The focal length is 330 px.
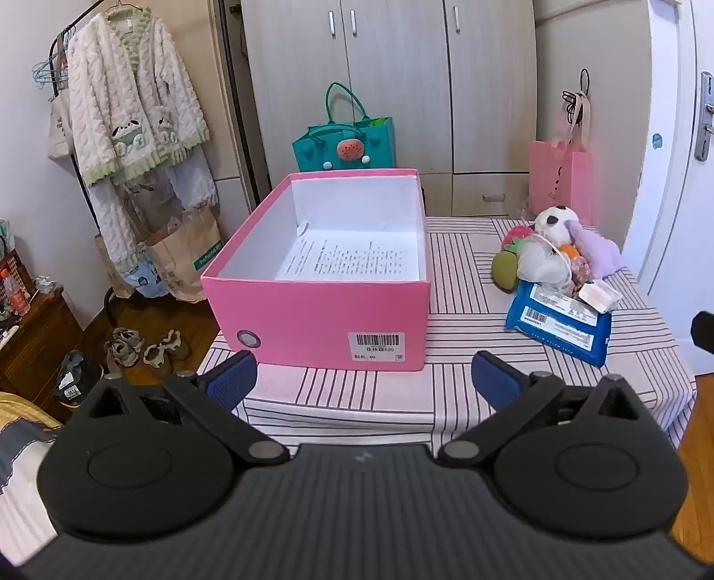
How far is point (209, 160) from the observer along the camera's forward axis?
1276 mm

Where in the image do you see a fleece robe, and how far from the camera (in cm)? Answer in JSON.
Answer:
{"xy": [134, 103], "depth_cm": 79.9}

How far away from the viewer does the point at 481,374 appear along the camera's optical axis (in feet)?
0.418

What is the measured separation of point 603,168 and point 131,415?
3.191ft

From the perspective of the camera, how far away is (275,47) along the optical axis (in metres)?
0.927

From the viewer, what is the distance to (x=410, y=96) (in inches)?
40.57

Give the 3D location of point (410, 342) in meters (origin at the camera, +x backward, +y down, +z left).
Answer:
(-0.285, 0.058, -0.043)

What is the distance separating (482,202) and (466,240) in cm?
84.8

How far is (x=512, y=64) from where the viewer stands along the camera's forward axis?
0.929m

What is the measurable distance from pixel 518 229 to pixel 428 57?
841 mm

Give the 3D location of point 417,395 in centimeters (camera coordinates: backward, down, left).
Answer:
(-28.9, 11.0, -5.1)

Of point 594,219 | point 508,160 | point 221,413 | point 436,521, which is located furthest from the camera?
point 508,160

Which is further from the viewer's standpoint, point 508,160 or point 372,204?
point 508,160

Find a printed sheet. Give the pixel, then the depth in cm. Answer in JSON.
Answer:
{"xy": [353, 259], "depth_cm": 48.2}

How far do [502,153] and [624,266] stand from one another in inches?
33.84

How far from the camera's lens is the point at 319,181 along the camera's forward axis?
50.1 centimetres

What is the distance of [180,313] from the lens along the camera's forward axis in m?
1.449

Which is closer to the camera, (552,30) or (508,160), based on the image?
(552,30)

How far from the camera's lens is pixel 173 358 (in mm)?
1210
